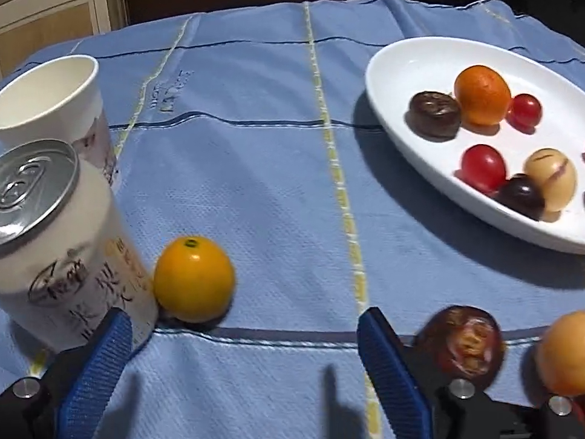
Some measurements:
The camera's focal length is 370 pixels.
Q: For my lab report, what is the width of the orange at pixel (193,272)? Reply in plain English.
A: In reality, the orange at pixel (193,272) is 3.6 centimetres wide.
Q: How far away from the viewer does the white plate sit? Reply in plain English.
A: In camera coordinates, the white plate has a depth of 27.2 centimetres.
